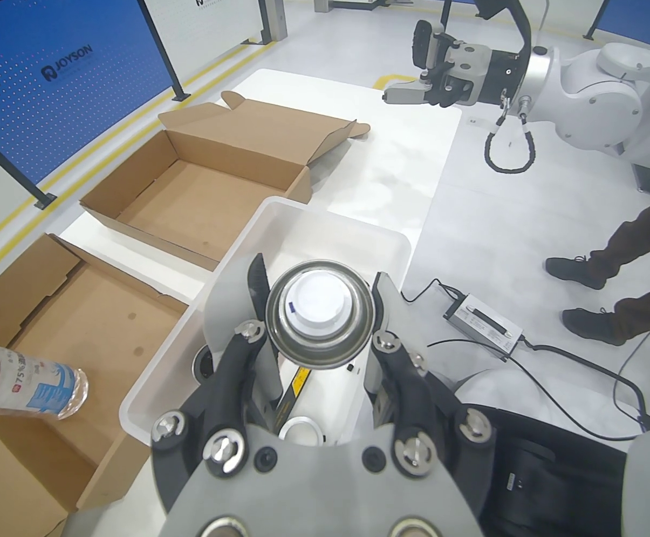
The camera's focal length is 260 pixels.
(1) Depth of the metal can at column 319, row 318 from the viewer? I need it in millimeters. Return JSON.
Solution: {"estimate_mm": 104}
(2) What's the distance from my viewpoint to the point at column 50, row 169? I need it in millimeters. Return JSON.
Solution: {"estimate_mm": 1715}
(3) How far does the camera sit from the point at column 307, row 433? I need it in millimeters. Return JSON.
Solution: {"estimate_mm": 284}
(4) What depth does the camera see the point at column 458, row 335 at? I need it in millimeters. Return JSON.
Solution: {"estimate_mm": 1088}
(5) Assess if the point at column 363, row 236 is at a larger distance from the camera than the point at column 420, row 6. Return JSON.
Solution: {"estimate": false}
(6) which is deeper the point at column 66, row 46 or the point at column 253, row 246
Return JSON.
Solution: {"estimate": "point at column 66, row 46"}
